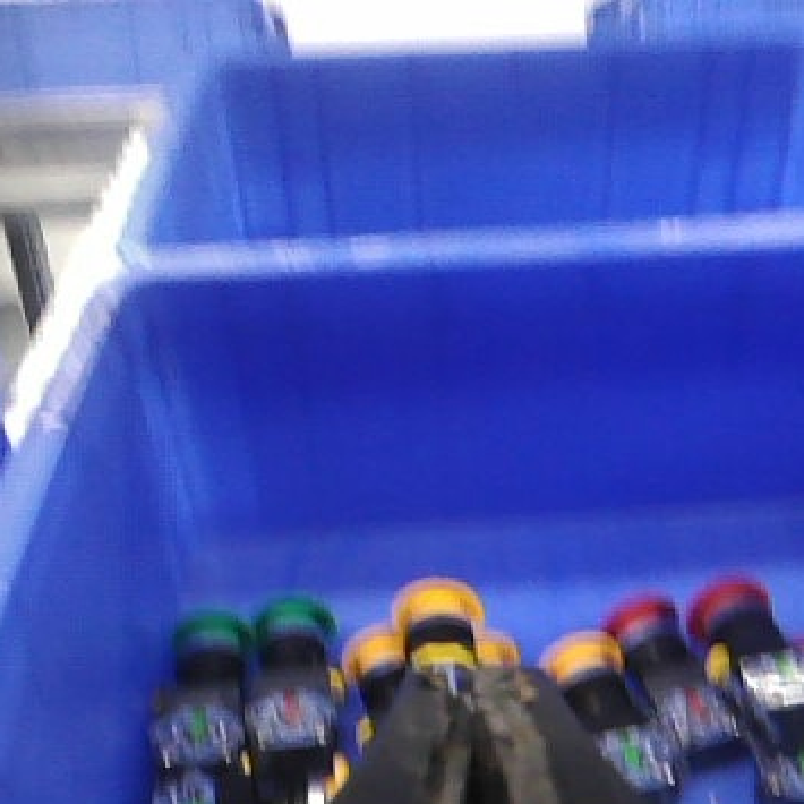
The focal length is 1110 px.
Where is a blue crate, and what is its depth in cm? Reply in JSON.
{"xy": [771, 118], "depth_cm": 78.3}
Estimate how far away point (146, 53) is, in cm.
143.1
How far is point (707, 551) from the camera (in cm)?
56.6
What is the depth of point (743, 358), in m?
0.527
